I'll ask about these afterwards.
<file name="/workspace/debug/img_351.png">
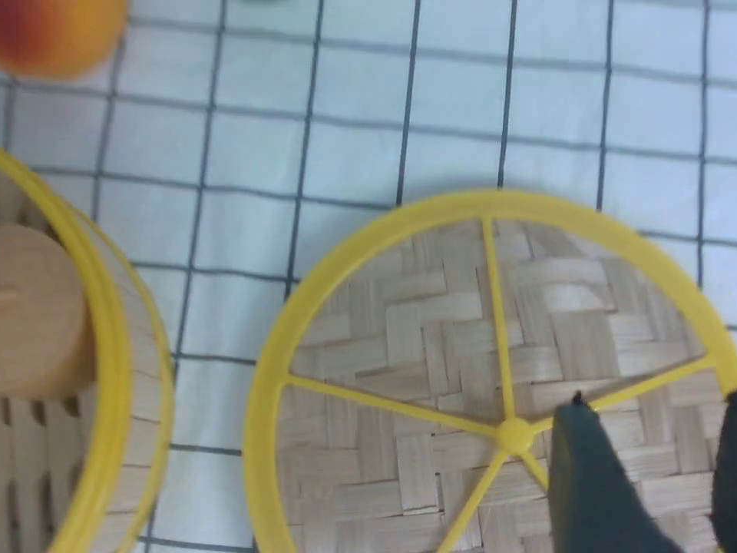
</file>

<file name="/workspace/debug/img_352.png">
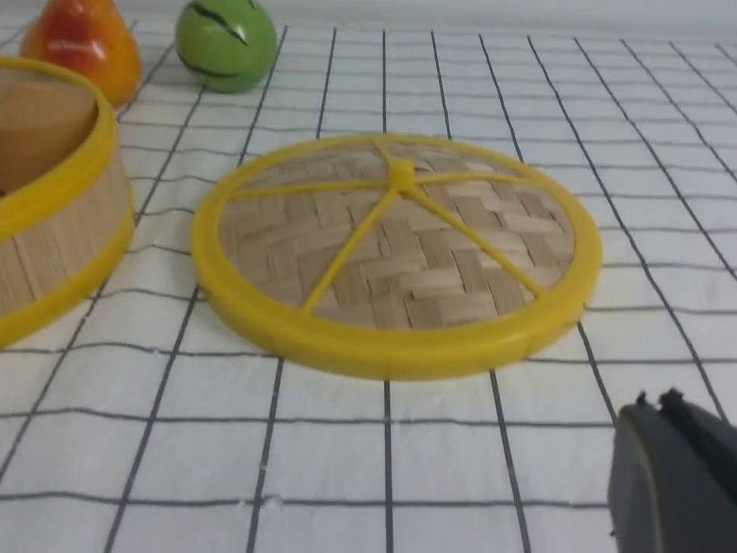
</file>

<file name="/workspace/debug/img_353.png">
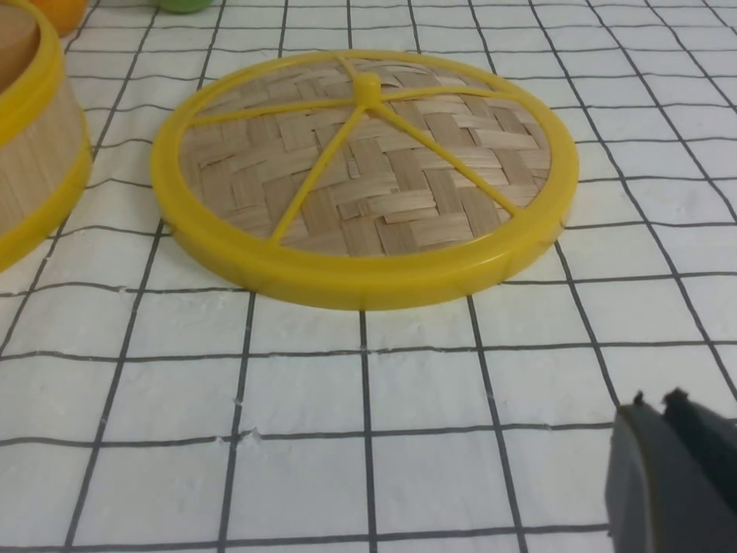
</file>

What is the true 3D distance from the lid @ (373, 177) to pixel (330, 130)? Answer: 4 cm
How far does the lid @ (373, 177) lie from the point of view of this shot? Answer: 33 cm
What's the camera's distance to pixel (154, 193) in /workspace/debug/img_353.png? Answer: 34 cm
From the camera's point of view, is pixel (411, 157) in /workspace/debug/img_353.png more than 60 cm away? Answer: no
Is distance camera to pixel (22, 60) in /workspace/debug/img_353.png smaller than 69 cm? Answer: yes
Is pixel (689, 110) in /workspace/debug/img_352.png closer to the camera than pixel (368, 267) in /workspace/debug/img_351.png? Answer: no
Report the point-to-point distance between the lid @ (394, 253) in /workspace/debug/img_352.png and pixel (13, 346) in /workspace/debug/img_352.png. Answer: 18 cm
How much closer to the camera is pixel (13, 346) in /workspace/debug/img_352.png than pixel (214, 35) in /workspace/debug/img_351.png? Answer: 5 cm
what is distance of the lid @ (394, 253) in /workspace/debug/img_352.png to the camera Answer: 34 cm
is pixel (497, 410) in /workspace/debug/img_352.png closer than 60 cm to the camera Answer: yes
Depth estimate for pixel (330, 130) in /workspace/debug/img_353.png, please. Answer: 35 cm
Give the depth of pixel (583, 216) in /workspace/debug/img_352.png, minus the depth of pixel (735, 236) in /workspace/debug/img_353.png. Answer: 5 cm
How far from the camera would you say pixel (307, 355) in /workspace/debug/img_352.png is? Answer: 31 cm
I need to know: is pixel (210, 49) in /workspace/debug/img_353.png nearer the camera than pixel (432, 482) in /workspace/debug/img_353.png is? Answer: no
